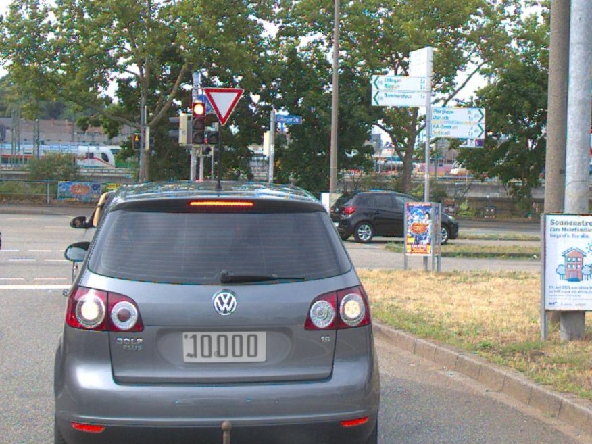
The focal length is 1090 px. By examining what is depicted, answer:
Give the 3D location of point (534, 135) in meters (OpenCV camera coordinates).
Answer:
(10.94, -3.80, 49.94)

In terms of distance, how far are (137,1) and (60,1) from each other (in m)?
2.94

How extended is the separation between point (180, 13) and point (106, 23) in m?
3.34

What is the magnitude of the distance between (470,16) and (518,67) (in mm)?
8057

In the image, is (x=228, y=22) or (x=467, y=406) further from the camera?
(x=228, y=22)

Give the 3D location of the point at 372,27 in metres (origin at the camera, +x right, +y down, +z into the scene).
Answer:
(3.10, -7.52, 44.04)

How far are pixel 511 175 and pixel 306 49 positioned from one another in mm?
11696

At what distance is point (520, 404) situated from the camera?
26.4 feet

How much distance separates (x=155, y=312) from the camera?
5.27 meters

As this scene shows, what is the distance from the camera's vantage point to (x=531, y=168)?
5405cm

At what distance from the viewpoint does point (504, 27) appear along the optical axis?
49.4m

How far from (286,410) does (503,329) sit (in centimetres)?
590

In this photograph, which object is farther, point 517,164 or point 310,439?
point 517,164

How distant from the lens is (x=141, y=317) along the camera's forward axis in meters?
5.38

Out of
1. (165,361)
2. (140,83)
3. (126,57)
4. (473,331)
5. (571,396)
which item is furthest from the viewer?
(126,57)

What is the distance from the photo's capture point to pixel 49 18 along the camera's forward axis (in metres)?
43.2

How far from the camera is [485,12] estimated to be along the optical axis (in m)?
46.4

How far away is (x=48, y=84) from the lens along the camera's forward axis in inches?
1684

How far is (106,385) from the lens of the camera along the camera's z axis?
17.5 ft

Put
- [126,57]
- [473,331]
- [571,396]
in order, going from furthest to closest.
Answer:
1. [126,57]
2. [473,331]
3. [571,396]

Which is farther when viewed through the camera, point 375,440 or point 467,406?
point 467,406

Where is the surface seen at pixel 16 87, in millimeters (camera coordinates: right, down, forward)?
(-11193, -5142, 43703)

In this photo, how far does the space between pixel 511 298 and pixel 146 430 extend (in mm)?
10163
